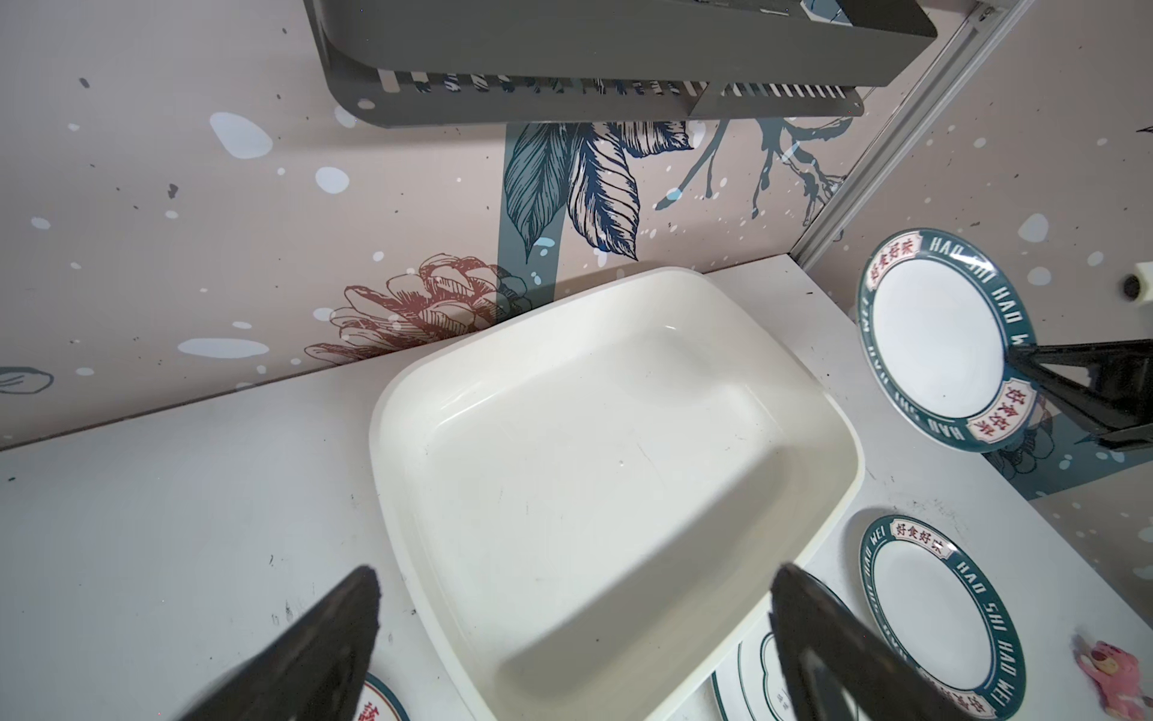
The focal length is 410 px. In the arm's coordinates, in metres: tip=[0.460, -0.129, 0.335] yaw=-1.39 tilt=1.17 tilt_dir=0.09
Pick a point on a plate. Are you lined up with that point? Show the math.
Plate: pixel (943, 316)
Where the gripper would land if it went straight down: (494, 681)
Error right in the picture ≈ 0.350 m
Error up in the picture ≈ 0.224 m
Picture right, in the arm's axes = (cos(yaw), sin(yaw)) = (cos(-1.39), sin(-1.39)) = (0.180, -0.984)
Picture up, in the arm's axes = (-sin(yaw), cos(yaw)) = (0.984, 0.180)
Move = error right × picture right + error up × picture up = 0.350 × (0.180, -0.984) + 0.224 × (0.984, 0.180) = (0.283, -0.304) m
Target = tip + move = (0.460, -0.129) + (0.283, -0.304) = (0.743, -0.433) m
Length of the move = √(0.283² + (-0.304)²) = 0.415 m
Lined up (within 0.02 m)? 0.415 ≥ 0.02, so no
